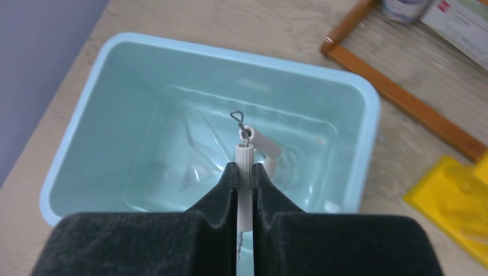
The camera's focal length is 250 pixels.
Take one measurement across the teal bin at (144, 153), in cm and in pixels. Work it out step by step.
Actual span ≈ 29.9 cm
Edges: (66, 130), (378, 117)
Apparent span = √((378 − 66)² + (130 − 117)²) = 312 px
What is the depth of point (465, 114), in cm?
32.1
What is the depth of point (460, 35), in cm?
30.1
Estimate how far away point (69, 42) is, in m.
0.473
